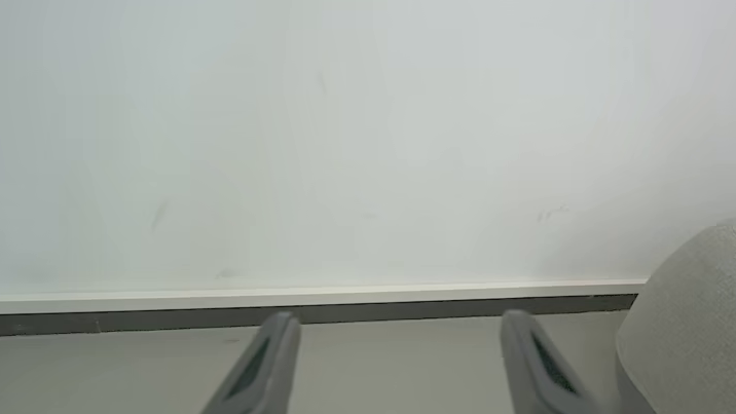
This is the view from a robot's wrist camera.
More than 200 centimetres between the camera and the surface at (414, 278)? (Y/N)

N

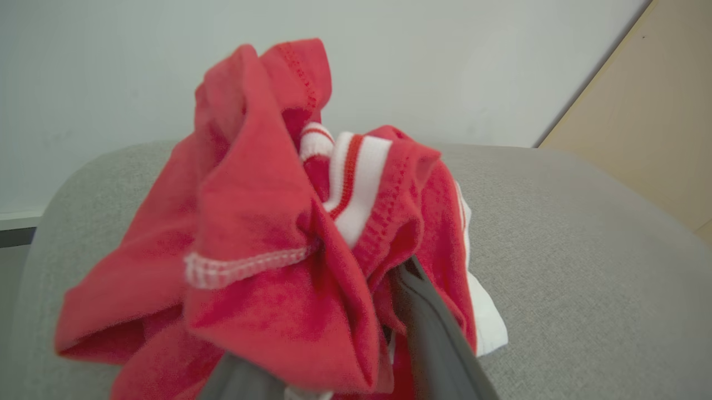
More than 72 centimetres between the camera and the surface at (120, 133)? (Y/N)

N

